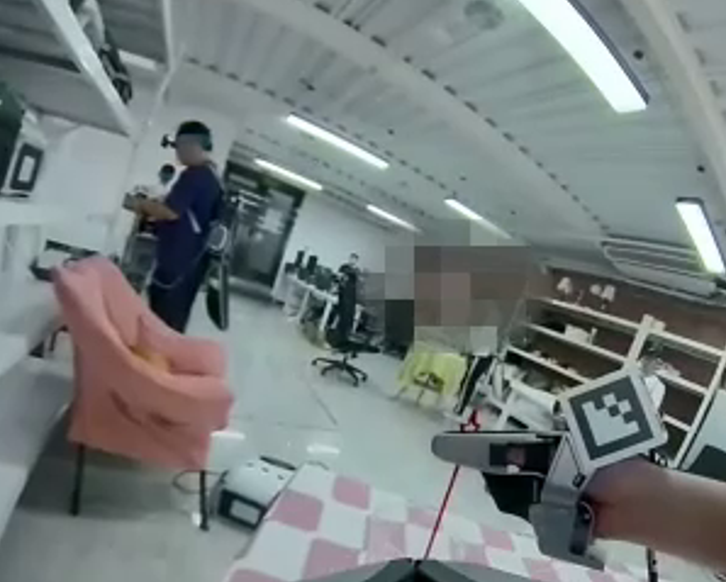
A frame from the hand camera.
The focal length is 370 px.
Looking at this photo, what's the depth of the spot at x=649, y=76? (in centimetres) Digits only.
175.7
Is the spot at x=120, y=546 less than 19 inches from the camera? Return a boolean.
false
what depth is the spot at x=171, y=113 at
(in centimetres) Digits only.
503.7
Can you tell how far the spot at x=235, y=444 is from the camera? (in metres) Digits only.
1.946
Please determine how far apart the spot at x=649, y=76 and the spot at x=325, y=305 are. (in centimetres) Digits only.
410.8
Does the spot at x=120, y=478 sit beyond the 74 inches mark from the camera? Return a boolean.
false
